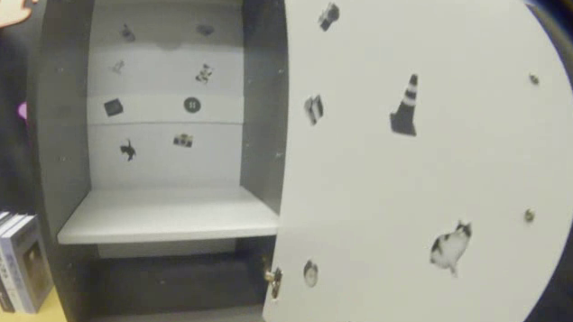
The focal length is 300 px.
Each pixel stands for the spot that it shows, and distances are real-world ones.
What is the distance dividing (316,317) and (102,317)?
14.26 inches

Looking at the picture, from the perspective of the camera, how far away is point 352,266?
0.889 ft

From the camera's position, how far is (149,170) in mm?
578

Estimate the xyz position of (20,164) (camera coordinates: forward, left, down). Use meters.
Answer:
(0.518, 0.641, -0.033)

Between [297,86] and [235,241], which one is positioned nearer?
[297,86]

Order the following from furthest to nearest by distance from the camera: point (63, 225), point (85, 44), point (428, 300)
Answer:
point (85, 44), point (63, 225), point (428, 300)

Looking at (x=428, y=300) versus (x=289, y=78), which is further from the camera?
(x=289, y=78)

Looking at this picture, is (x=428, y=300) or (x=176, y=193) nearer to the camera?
(x=428, y=300)

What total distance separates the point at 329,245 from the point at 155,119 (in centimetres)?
46.3

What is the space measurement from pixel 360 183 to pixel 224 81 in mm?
466

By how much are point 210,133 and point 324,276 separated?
44.1 cm

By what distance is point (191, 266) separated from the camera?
1.936ft

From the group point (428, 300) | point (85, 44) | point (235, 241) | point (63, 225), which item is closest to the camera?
point (428, 300)

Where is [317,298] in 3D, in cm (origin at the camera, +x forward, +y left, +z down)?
(31.3, -4.5, 17.9)

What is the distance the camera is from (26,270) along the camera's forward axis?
1.407 feet

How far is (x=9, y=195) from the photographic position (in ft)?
1.653

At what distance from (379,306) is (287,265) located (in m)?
0.177

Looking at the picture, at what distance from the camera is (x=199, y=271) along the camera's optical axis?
57.3cm

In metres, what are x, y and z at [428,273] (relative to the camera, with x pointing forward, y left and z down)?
(0.194, -0.115, 0.087)

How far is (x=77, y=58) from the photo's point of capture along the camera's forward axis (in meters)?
0.415

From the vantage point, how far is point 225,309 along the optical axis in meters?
0.456

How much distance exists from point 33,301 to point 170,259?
1.236 feet

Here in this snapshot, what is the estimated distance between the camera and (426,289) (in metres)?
0.191
